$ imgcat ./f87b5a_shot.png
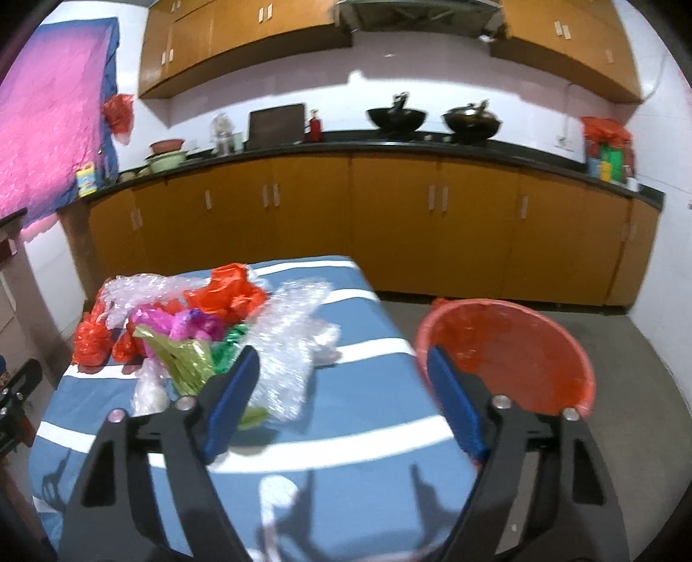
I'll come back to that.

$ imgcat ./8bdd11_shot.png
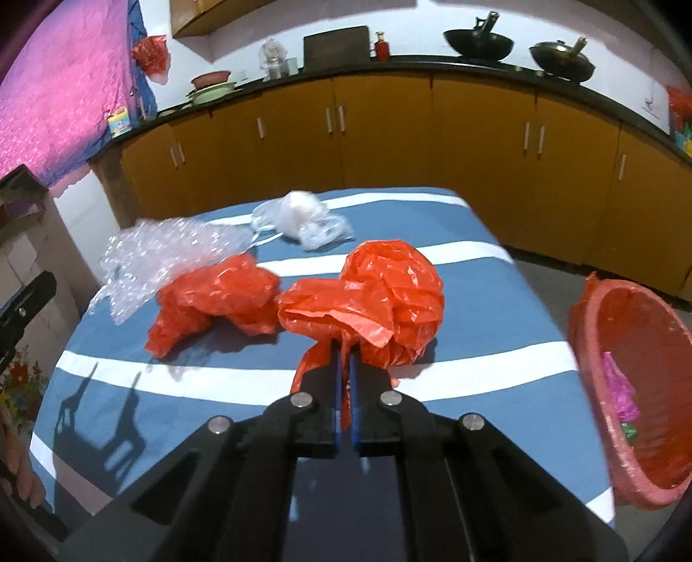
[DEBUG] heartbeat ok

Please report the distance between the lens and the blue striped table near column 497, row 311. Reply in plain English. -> The scene depth at the blue striped table near column 497, row 311 is 0.192 meters.
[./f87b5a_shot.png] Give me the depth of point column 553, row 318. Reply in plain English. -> The scene depth at point column 553, row 318 is 1.092 meters.
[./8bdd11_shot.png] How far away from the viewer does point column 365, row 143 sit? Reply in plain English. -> From the lens, point column 365, row 143 is about 0.959 meters away.
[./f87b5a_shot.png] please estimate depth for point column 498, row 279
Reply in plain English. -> The z-distance from the camera to point column 498, row 279 is 1.149 meters.
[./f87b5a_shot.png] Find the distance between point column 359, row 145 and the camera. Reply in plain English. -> Point column 359, row 145 sits 1.009 meters from the camera.
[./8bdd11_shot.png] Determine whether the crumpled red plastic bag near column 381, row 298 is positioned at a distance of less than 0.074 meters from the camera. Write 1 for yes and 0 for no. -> 0
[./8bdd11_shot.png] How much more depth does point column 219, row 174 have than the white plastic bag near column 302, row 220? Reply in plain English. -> Point column 219, row 174 sits deeper in the scene than the white plastic bag near column 302, row 220, by 1.035 meters.
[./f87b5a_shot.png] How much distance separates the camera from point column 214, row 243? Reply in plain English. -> The picture puts point column 214, row 243 at a depth of 1.398 meters.
